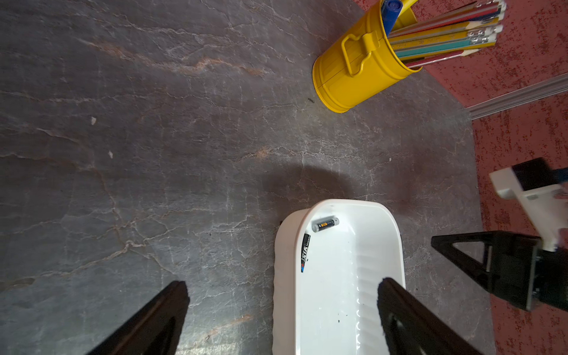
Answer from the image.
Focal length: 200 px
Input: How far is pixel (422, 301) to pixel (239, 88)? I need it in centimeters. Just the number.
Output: 47.1
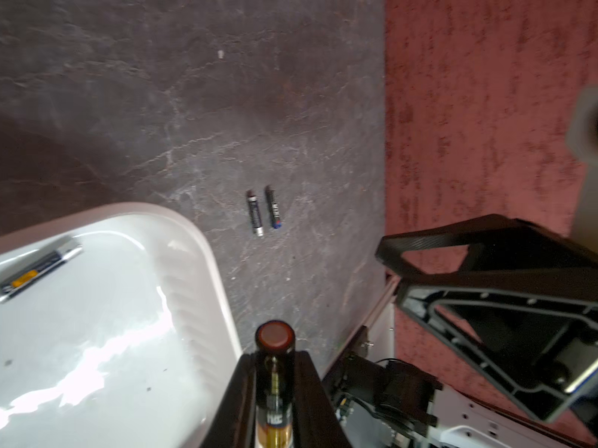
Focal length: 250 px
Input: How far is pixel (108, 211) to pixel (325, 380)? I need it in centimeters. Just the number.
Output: 43.5
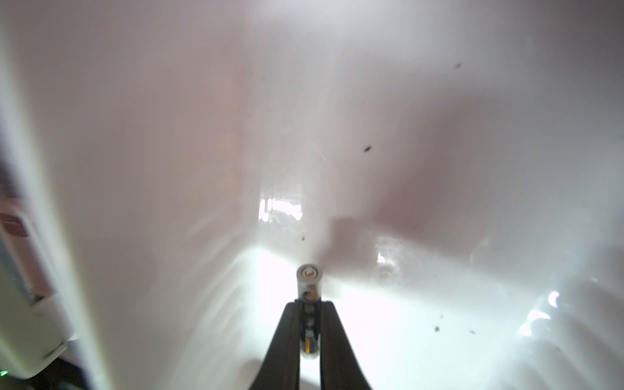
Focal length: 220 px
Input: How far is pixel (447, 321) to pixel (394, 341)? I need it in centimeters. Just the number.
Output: 2.9
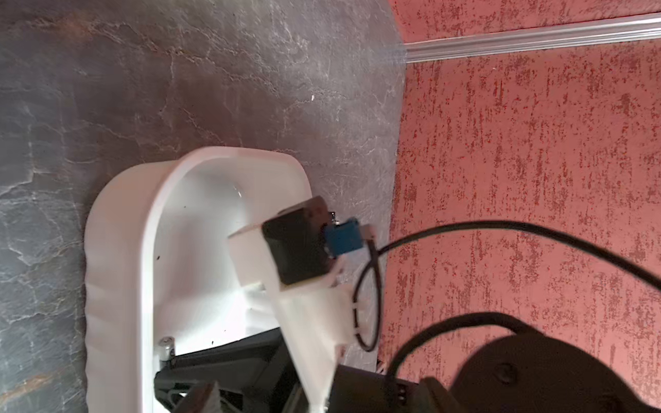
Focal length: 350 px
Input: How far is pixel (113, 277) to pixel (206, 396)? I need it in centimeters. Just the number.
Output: 10.6
